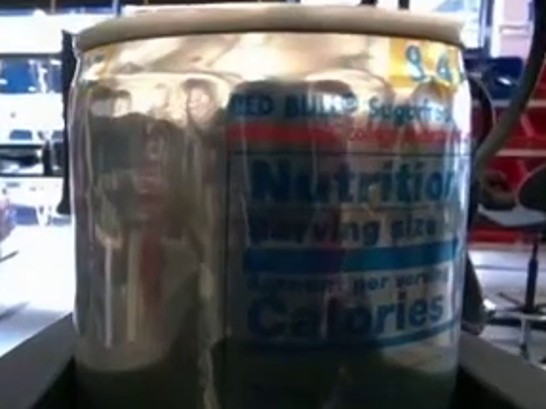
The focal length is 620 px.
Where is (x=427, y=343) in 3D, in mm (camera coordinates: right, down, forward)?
(18, 16, 75)

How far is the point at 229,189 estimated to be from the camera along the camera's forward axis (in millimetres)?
65

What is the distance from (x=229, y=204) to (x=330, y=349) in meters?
0.020

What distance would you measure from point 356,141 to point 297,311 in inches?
0.75

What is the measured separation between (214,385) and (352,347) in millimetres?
16

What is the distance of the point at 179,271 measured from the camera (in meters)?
0.067

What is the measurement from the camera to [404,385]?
0.073 m

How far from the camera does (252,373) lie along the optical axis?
0.067 metres

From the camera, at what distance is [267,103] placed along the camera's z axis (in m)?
0.065

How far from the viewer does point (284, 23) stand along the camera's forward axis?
6.8cm

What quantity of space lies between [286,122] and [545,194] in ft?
11.863

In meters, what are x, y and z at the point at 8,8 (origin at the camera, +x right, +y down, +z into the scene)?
(-2.258, -1.678, 5.075)

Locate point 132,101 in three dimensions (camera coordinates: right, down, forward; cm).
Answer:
(-1.6, -1.1, 6.8)

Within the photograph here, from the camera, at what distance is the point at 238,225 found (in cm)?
6.6

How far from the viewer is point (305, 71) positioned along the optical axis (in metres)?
0.067

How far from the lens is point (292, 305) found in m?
0.067
